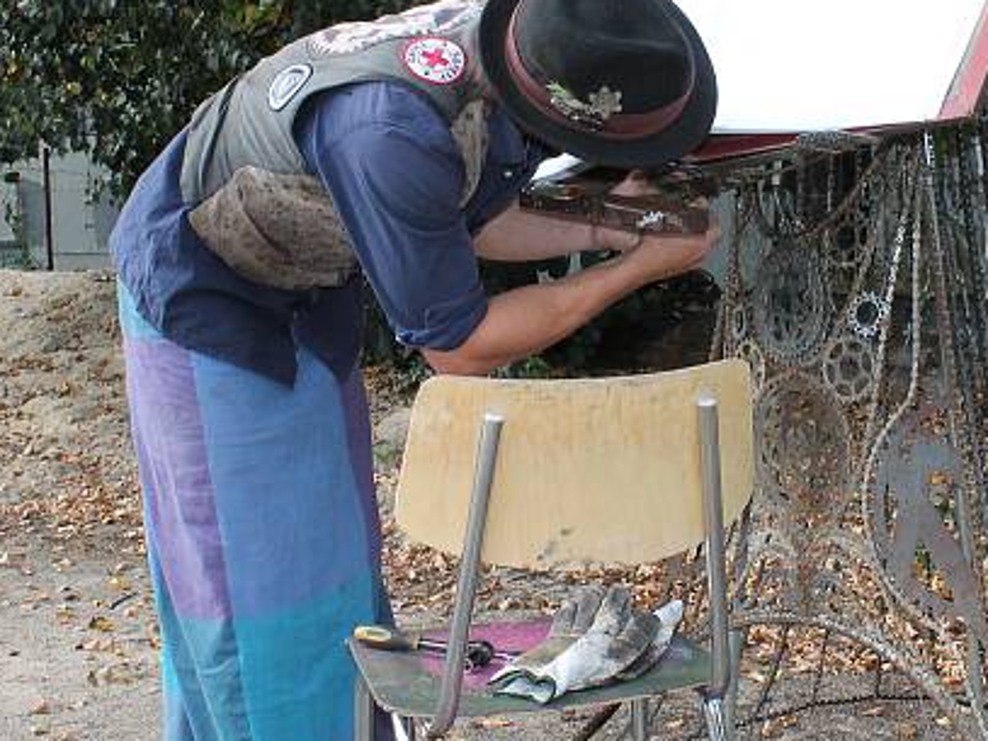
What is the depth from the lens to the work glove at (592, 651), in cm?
243.2
